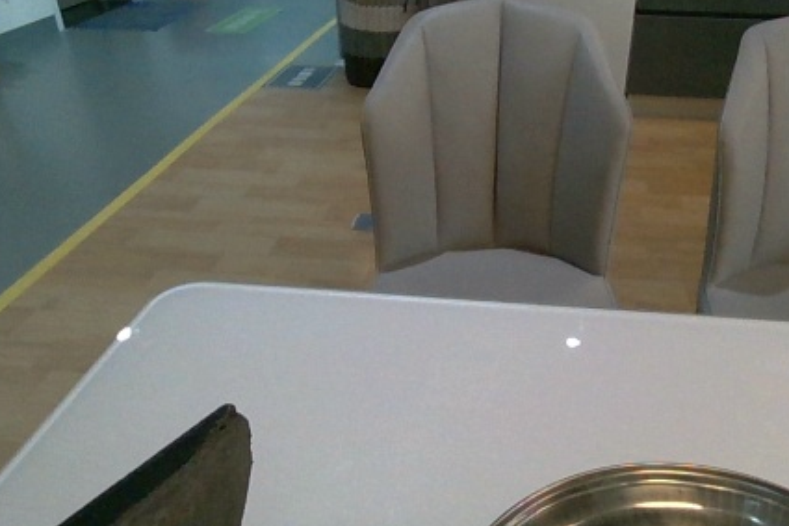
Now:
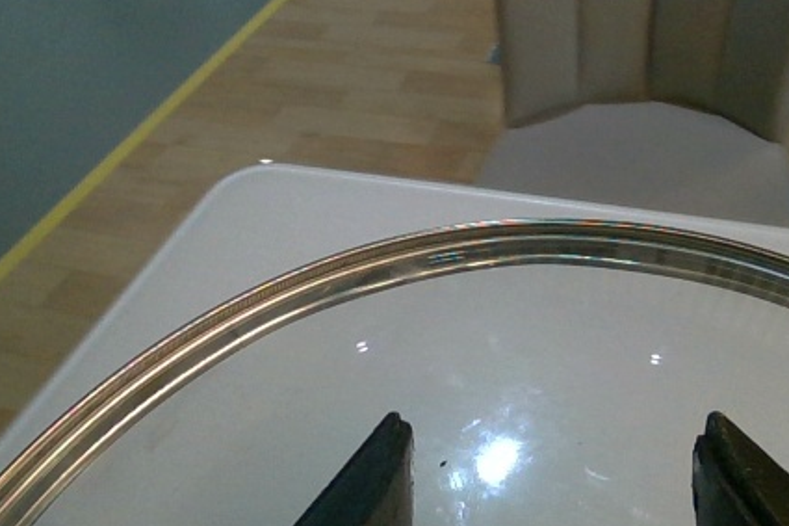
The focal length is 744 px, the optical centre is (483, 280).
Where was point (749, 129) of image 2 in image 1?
[577, 266]
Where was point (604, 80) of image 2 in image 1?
[459, 232]
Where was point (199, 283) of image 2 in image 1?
[150, 370]
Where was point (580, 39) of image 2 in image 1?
[438, 199]
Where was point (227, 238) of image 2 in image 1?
[169, 338]
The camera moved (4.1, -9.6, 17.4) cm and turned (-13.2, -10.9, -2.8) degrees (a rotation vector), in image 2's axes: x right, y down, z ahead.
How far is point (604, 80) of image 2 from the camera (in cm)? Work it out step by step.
Match in image 1: (459, 232)
Lens distortion: small
With the camera's turn undone = (459, 232) rotated by (13.2, 10.9, 2.8) degrees = (611, 54)
Disparity in y = 54 - 80 = -26 px
Pixels from centre = 54 - 280 = -226 px
Depth = (focal length × move down - pixels from centre × move ahead) / disparity = (744 × (-9.6) - (-226) × 17.4) / (-26) = (-7142.4 - (-3932.4)) / (-26) = -3210 / (-26) = 123.5 cm
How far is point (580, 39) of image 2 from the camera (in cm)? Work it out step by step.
Match in image 1: (438, 199)
Lens distortion: small
With the camera's turn undone = (438, 199) rotated by (13.2, 10.9, 2.8) degrees = (591, 17)
Disparity in y = 17 - 39 = -22 px
Pixels from centre = 17 - 280 = -263 px
Depth = (focal length × move down - pixels from centre × move ahead) / disparity = (744 × (-9.6) - (-263) × 17.4) / (-22) = (-7142.4 - (-4576.2)) / (-22) = -2566.2 / (-22) = 116.6 cm
